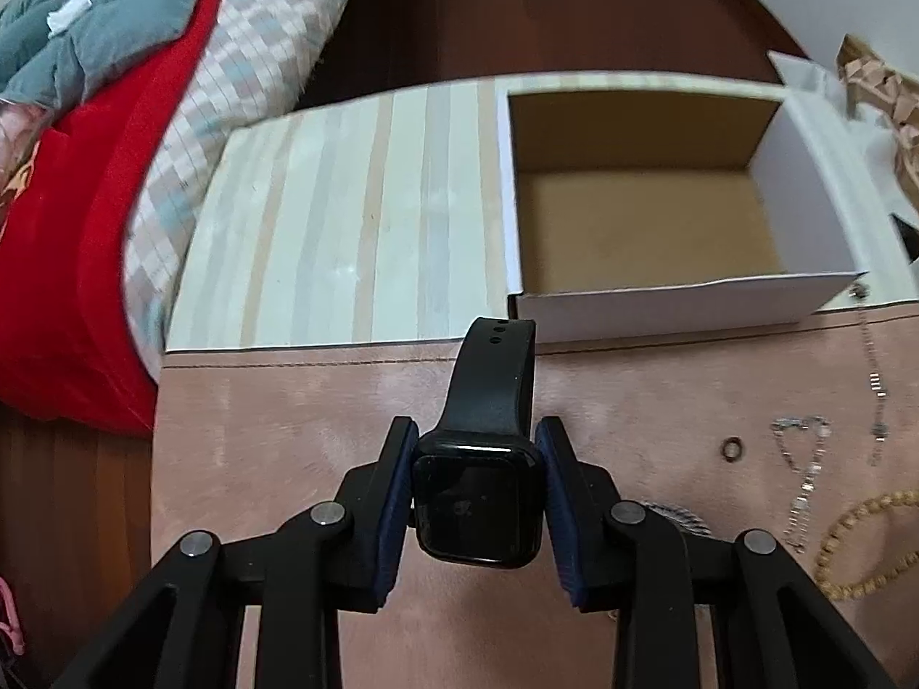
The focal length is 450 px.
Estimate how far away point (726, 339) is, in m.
0.225
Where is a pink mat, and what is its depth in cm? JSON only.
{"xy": [298, 444], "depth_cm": 23.4}
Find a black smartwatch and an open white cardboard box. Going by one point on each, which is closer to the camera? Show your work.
Black smartwatch: pixel (477, 502), depth ≈ 10.0 cm
Open white cardboard box: pixel (661, 303), depth ≈ 18.3 cm
Depths: 10.0 < 18.3
Closer to the camera: black smartwatch
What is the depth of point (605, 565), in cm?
6.5
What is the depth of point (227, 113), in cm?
33.7
